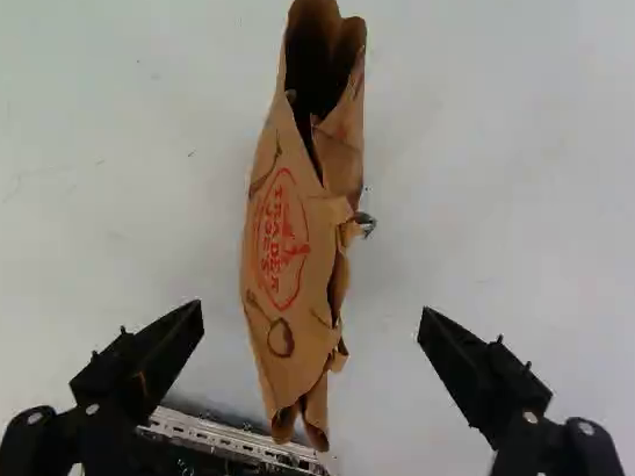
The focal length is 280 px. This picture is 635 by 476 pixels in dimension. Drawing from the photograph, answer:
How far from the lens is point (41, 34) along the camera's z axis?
0.469 m

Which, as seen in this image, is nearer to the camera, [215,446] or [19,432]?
[19,432]

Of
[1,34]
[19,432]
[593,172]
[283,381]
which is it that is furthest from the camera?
[593,172]

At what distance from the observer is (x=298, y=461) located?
588 millimetres

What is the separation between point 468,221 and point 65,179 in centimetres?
79.9

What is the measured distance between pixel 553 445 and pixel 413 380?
628 mm

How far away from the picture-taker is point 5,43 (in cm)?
46.7

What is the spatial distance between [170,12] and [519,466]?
2.228ft

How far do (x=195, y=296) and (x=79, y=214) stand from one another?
27.5 centimetres

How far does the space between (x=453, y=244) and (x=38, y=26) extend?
2.842ft

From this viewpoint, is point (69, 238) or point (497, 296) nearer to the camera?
point (69, 238)

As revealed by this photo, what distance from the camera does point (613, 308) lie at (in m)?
0.650

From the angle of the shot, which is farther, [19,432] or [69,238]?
[69,238]

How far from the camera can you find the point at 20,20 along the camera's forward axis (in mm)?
461

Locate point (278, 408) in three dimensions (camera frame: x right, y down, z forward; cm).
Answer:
(-3.8, 16.3, 25.8)

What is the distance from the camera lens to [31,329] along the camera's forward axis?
1.893 ft

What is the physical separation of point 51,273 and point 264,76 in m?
0.588

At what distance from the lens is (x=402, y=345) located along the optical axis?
632 mm

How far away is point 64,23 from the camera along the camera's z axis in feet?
1.536

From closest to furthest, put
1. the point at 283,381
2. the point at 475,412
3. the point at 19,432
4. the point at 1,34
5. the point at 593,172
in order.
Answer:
the point at 19,432, the point at 475,412, the point at 283,381, the point at 1,34, the point at 593,172

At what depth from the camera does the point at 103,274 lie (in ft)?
1.840

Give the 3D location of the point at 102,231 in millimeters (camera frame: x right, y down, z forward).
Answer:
(-432, -13, 543)

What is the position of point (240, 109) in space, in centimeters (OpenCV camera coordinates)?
(-14.1, -23.4, 51.4)
